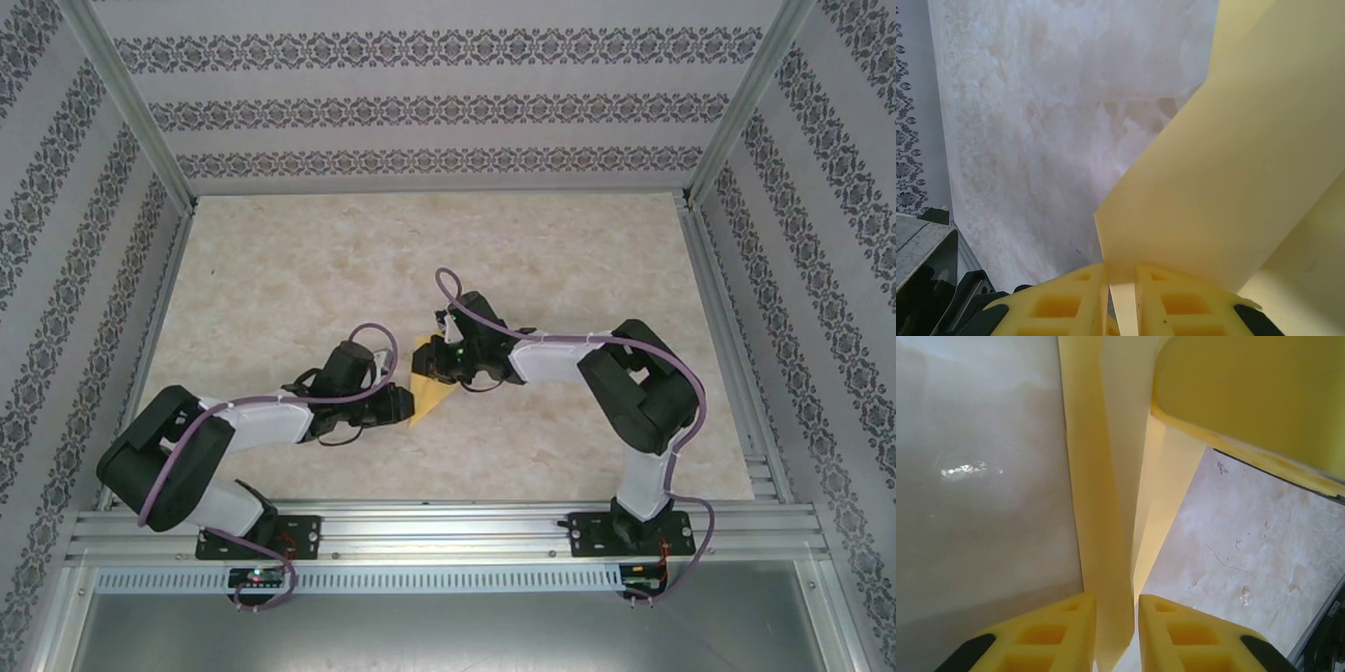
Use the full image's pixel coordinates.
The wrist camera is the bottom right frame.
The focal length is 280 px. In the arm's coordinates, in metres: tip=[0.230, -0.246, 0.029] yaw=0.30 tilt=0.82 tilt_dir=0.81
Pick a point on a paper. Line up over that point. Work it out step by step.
Paper: pixel (1100, 510)
Spot straight below the gripper: (1106, 601)
Gap right in the image: about -0.002 m
Gap up in the image: about 0.032 m
Image right, in the arm's axes = (cos(yaw), sin(yaw)) = (cos(0.30), sin(0.30)) = (0.955, 0.296)
Image up, in the arm's axes = (-sin(yaw), cos(yaw)) = (-0.296, 0.955)
Move = gap right * image right + gap up * image up = -0.002 * (0.955, 0.296) + 0.032 * (-0.296, 0.955) = (-0.011, 0.030) m
New position = tip + move = (0.230, -0.246) + (-0.011, 0.030) = (0.219, -0.216) m
Length of the move = sqrt((-0.011)^2 + 0.030^2) = 0.032 m
Already lined up (within 0.02 m)? 0.032 >= 0.02, so no
